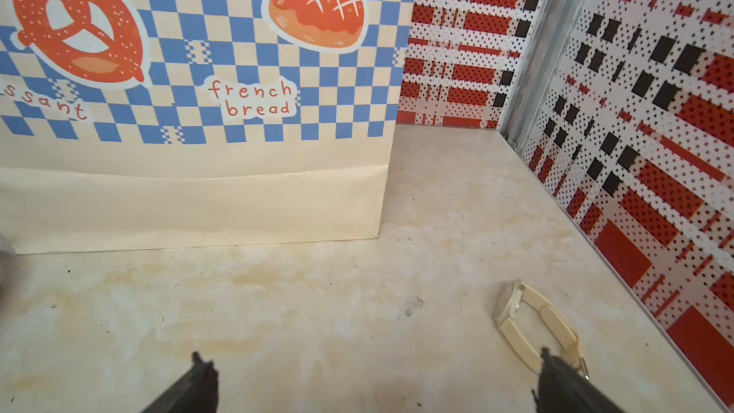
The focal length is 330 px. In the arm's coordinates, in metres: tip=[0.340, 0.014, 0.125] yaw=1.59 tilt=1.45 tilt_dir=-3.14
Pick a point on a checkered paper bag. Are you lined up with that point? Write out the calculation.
Checkered paper bag: pixel (152, 69)
Spot straight below the gripper: below the image
Offset right in the image ≈ -0.124 m
Offset up in the image ≈ 0.136 m
Image right, in the arm's axes = (cos(yaw), sin(yaw)) = (cos(1.59), sin(1.59)) = (-0.019, 1.000)
Image up, in the arm's axes = (-sin(yaw), cos(yaw)) = (-1.000, -0.019)
Move = offset right · image right + offset up · image up = -0.124 · (-0.019, 1.000) + 0.136 · (-1.000, -0.019) = (-0.134, -0.127) m
Target = tip + move = (0.340, 0.014) + (-0.134, -0.127) = (0.206, -0.113) m
Length of the move = √((-0.134)² + (-0.127)²) = 0.185 m
Lined up (within 0.02 m)? 0.185 ≥ 0.02, so no
